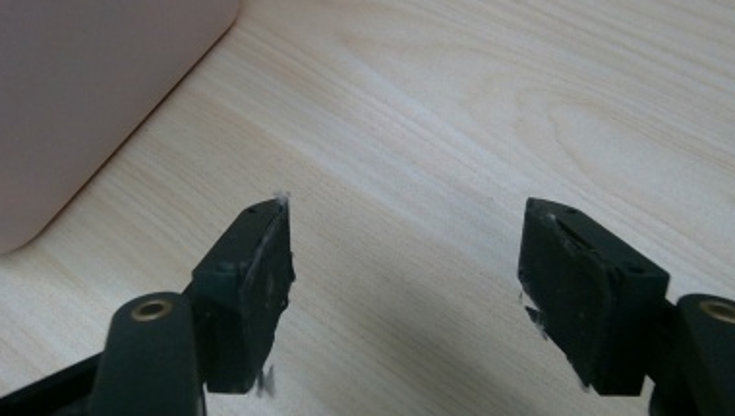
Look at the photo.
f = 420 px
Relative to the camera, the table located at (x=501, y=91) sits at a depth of 164 millimeters.
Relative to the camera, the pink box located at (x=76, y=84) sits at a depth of 131 millimeters.
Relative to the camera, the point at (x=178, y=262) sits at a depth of 146 millimeters.
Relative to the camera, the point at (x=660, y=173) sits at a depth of 150 millimeters.
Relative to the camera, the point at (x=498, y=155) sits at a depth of 155 millimeters.
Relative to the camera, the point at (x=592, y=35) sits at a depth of 171 millimeters.
